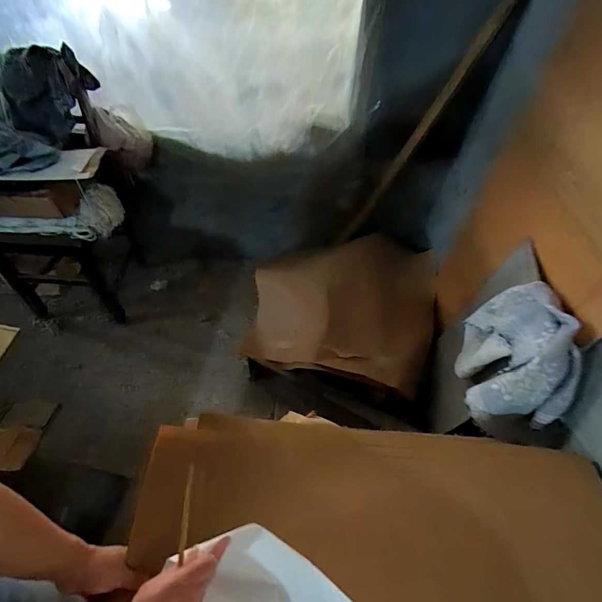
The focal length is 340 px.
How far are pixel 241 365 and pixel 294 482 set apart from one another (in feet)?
2.775

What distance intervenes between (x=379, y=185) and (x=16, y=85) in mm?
1337

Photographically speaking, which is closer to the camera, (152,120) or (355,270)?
(152,120)

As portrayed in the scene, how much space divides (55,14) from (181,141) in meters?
0.459

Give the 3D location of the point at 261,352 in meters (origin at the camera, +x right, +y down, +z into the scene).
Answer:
(-0.155, 0.203, 1.333)

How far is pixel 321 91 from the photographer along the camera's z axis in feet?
3.889

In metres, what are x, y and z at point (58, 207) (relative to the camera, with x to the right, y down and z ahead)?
(-0.764, -0.293, 1.081)

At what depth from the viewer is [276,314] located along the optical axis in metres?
1.776

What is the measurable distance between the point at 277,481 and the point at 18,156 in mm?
1163

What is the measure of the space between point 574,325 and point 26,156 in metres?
1.449

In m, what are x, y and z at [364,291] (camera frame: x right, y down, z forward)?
(0.287, -0.038, 1.562)

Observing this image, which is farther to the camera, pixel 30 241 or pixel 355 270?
pixel 355 270

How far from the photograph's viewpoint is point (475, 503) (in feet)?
1.942

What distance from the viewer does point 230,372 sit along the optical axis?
4.525ft

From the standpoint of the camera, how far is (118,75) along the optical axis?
114.4cm

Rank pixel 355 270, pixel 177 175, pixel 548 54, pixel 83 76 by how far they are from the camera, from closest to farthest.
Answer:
pixel 548 54 < pixel 83 76 < pixel 177 175 < pixel 355 270

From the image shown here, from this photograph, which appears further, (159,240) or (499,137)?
(159,240)

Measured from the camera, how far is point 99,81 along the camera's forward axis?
1.157 metres

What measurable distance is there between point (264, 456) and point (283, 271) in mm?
1259

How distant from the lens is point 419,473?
60.3cm

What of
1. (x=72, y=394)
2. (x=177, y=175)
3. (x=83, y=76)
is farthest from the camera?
(x=177, y=175)

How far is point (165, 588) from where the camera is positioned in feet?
1.157

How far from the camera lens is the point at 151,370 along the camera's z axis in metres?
1.391
